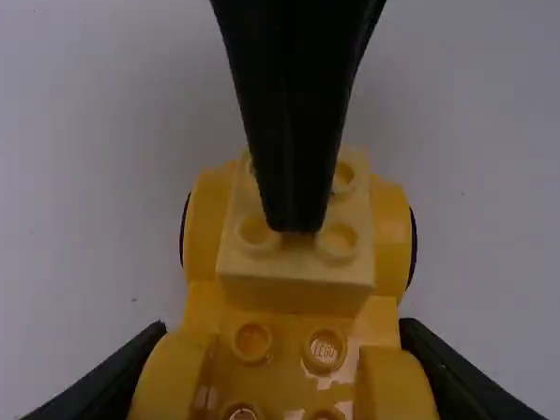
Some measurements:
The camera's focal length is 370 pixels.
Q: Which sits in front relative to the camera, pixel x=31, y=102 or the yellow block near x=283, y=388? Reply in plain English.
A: Should be the yellow block near x=283, y=388.
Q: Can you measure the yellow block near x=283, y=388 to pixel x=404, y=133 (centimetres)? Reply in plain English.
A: roughly 11.2 centimetres
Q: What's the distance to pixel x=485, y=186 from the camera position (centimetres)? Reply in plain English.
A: The camera is 13.5 centimetres from pixel x=485, y=186.
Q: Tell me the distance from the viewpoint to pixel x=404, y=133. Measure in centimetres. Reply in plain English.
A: Looks like 14.8 centimetres.
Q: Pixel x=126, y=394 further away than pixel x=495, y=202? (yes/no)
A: no
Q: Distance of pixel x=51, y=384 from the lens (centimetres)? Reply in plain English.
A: Pixel x=51, y=384 sits about 9.6 centimetres away.
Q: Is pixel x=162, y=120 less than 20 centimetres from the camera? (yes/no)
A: yes
